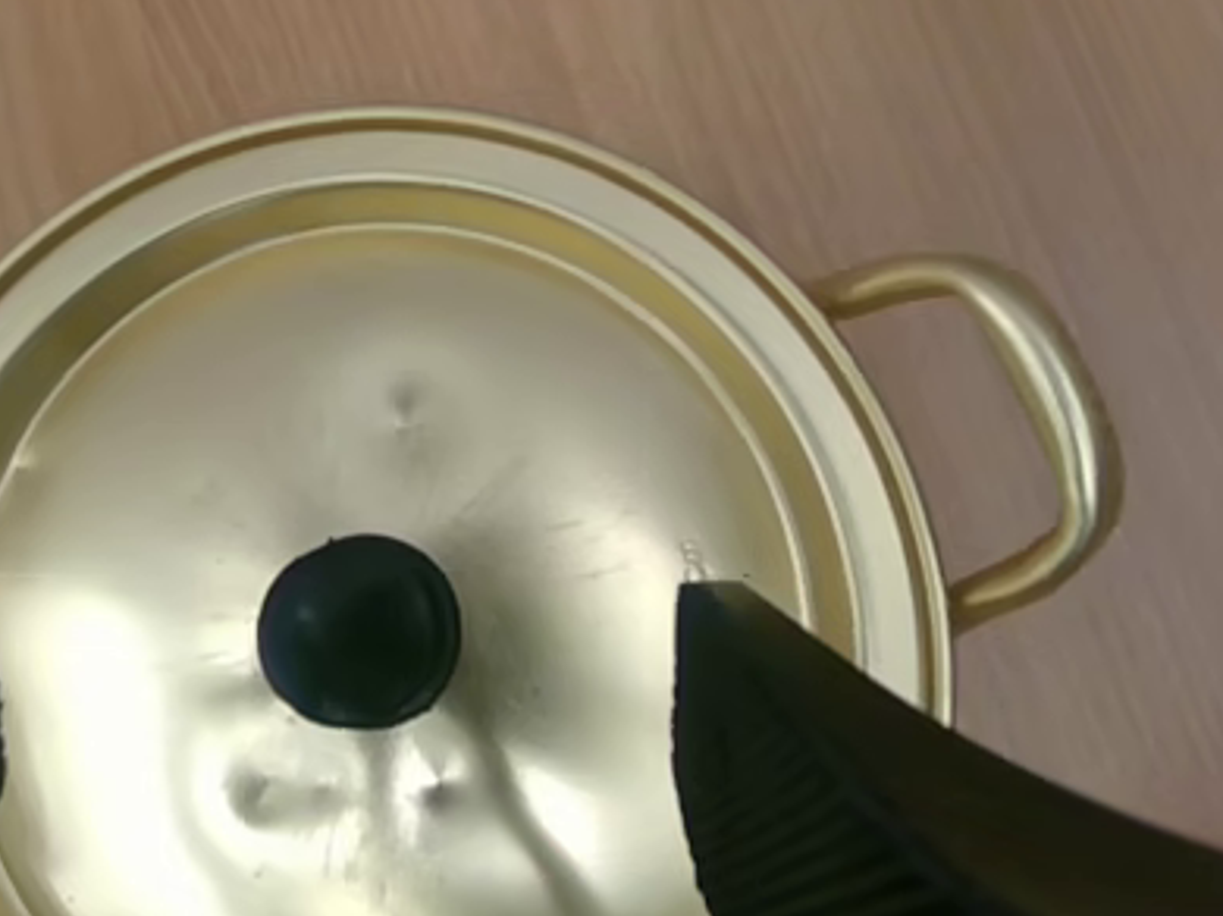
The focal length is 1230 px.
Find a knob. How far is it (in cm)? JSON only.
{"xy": [355, 632], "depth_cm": 15.7}
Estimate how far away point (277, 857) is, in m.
0.178
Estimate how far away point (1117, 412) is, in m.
0.255
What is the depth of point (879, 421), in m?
0.186
